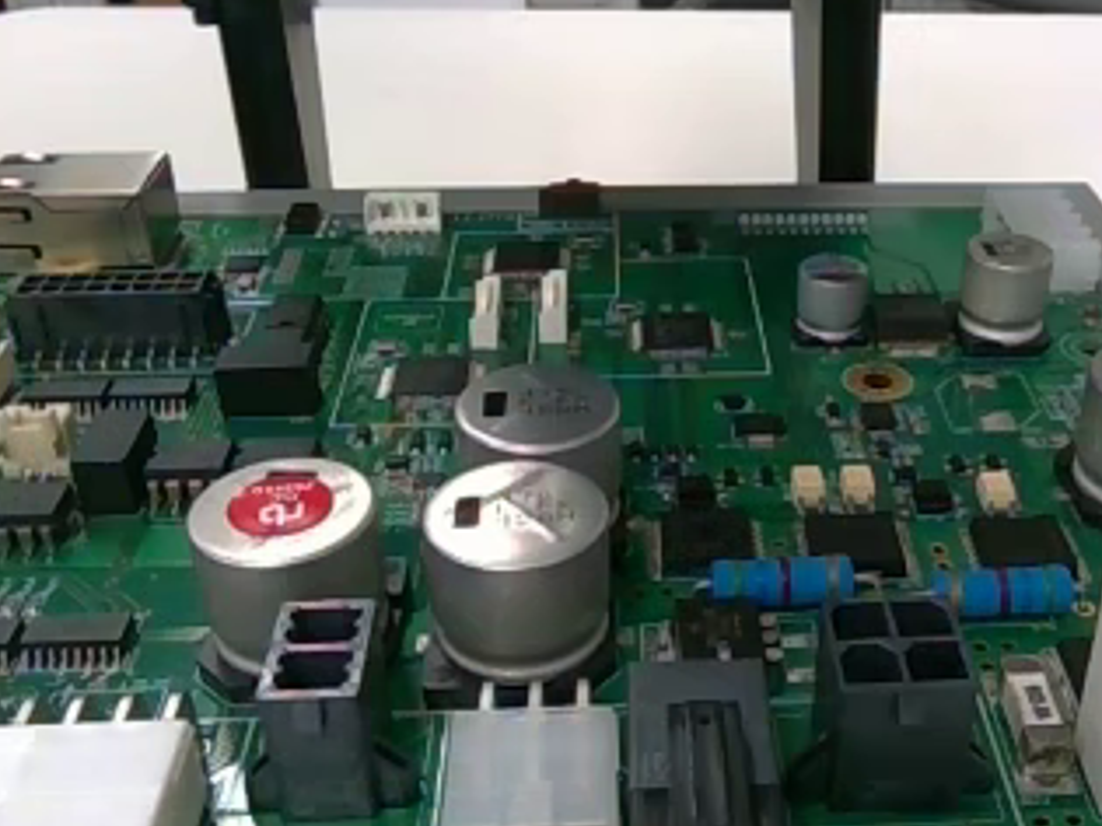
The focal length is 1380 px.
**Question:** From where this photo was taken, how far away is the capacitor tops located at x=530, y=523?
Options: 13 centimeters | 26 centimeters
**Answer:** 13 centimeters

